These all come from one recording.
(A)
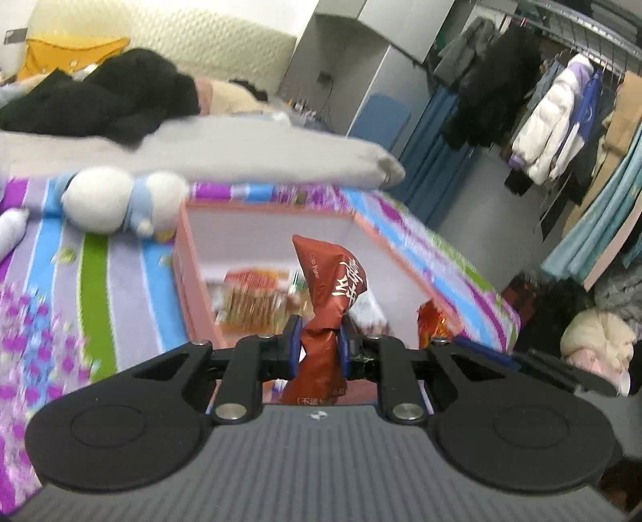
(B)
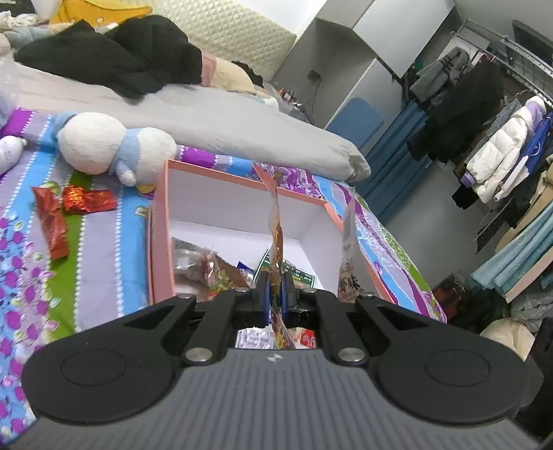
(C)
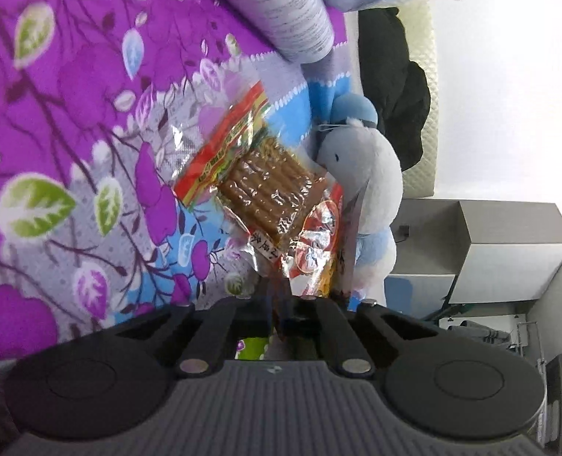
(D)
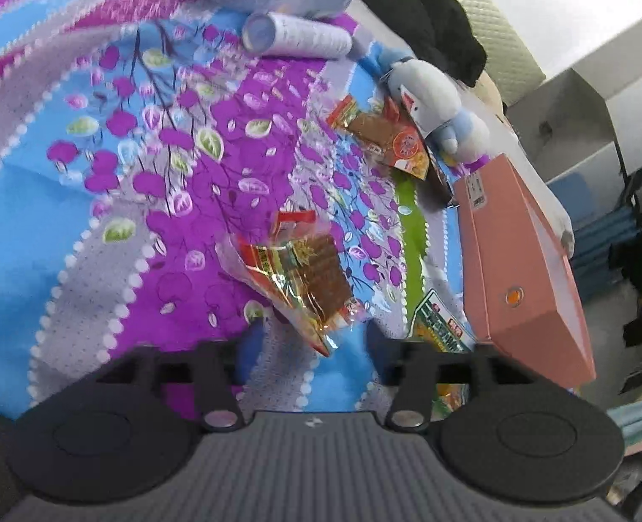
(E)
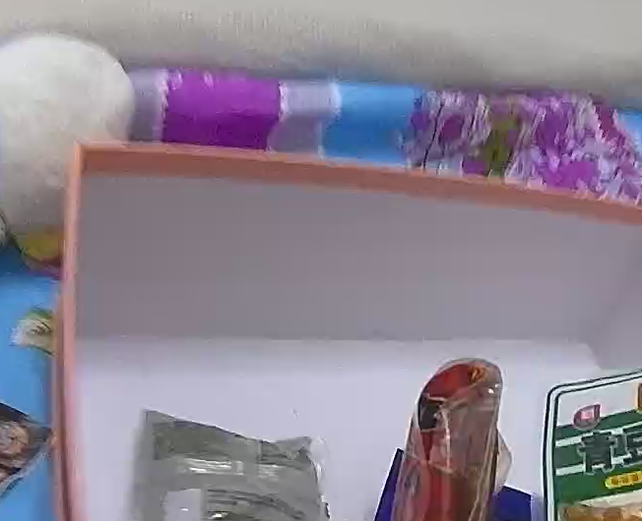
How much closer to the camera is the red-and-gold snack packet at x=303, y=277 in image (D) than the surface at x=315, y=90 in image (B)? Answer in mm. 1865mm
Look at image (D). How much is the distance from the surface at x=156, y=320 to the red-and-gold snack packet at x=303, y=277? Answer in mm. roughly 92mm
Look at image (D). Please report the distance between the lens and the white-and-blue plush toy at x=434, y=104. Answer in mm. roughly 444mm
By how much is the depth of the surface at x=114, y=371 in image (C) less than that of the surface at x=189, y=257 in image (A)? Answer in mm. 277mm
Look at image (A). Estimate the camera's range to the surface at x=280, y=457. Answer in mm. roughly 46mm
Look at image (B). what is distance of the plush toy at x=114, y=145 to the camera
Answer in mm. roughly 351mm
